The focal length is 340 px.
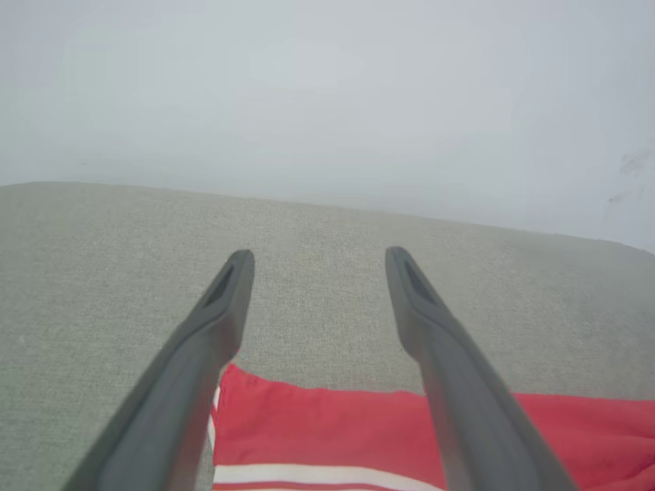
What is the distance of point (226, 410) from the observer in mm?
217

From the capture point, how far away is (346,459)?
0.671 ft

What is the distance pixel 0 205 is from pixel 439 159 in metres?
0.671

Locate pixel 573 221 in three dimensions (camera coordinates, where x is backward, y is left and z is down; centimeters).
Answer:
(-76.5, -58.3, -5.6)

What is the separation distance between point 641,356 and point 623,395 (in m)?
0.076

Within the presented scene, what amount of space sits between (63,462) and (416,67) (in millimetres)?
635

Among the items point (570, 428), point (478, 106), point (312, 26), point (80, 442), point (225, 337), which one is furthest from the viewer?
point (478, 106)

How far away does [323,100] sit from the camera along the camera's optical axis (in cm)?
56.9

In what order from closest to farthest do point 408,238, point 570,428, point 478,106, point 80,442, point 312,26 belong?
point 80,442 < point 570,428 < point 408,238 < point 312,26 < point 478,106

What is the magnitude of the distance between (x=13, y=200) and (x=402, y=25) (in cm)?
59.0

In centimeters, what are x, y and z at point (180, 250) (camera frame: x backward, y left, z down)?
(-34.6, 15.2, 0.5)

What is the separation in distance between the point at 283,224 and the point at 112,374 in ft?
0.799

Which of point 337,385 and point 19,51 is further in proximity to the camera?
point 19,51

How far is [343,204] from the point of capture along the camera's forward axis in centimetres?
69.0

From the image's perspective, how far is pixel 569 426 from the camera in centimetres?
24.9

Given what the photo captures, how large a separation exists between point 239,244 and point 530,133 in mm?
604

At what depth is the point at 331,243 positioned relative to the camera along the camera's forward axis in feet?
1.310

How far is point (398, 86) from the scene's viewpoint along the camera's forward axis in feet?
1.853

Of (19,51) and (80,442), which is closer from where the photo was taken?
(80,442)

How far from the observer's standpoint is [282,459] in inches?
7.89

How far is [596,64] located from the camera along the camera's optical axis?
0.565 metres

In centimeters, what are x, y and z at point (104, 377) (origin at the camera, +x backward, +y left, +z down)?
(-22.8, 15.2, 9.0)

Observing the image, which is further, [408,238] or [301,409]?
[408,238]
